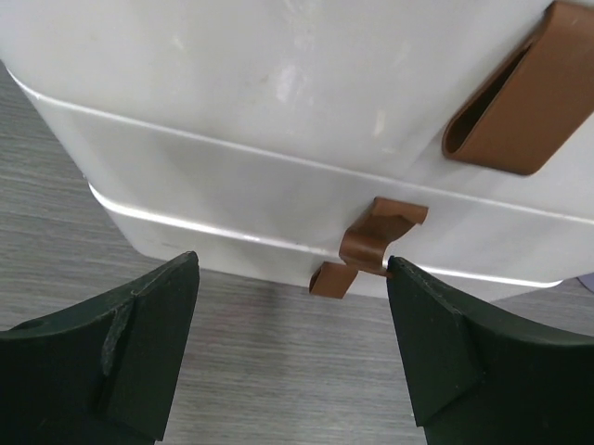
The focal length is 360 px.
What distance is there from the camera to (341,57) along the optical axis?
78mm

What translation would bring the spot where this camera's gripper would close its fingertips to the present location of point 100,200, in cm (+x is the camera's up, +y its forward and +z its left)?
(2.8, 1.6, 8.8)

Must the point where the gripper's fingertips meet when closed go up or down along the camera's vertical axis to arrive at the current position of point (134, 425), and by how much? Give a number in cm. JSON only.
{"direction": "down", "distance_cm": 3.4}

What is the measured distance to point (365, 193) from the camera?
0.415 feet

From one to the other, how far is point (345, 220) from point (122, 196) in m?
0.10

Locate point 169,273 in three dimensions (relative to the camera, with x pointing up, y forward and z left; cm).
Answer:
(-1.7, 12.0, 4.3)

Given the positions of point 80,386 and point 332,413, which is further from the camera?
point 332,413

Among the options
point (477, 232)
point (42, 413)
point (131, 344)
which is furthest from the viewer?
point (477, 232)

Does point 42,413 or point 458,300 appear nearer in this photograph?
point 42,413

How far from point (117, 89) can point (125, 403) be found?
80mm

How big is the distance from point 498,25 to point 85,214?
255 mm

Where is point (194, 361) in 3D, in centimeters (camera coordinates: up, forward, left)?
(-8.6, 22.3, 6.4)

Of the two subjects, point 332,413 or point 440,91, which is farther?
point 332,413

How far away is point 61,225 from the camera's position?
0.24 m

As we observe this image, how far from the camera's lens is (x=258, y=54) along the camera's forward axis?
80 mm

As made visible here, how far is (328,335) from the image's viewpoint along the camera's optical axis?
24.5cm

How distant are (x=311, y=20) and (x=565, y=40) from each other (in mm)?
47

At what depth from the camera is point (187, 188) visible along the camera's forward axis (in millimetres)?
139

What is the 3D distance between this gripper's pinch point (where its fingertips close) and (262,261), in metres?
0.06

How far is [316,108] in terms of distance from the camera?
91mm

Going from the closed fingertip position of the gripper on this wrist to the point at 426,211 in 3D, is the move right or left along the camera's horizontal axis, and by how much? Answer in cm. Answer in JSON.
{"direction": "right", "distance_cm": 4.9}

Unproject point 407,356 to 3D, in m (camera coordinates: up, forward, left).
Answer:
(-0.045, 0.121, -0.037)

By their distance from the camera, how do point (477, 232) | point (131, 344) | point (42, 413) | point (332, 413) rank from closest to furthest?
point (42, 413) → point (131, 344) → point (477, 232) → point (332, 413)

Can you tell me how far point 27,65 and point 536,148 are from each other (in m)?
0.13

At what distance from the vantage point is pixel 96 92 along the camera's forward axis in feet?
0.32

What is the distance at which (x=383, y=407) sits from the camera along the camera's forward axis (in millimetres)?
234

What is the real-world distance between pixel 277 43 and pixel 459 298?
0.08 meters
